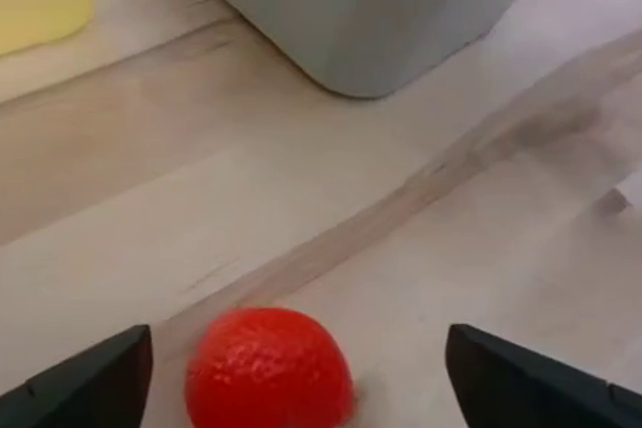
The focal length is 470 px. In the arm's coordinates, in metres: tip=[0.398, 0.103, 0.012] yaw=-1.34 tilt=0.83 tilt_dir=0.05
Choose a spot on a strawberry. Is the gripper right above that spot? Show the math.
Strawberry: at (268, 382)
Going straight down, the gripper lands at: (302, 342)
Error right in the picture ≈ -0.007 m
Error up in the picture ≈ -0.010 m
Picture right, in the arm's axes = (cos(yaw), sin(yaw)) = (cos(-1.34), sin(-1.34)) = (0.229, -0.973)
Picture up, in the arm's axes = (-sin(yaw), cos(yaw)) = (0.973, 0.229)
Move = error right × picture right + error up × picture up = -0.007 × (0.229, -0.973) + (-0.010) × (0.973, 0.229) = (-0.011, 0.005) m
New position = tip + move = (0.398, 0.103) + (-0.011, 0.005) = (0.387, 0.108) m
Length of the move = √((-0.011)² + 0.005²) = 0.012 m
Lined up (within 0.02 m)? 0.012 < 0.02, so yes
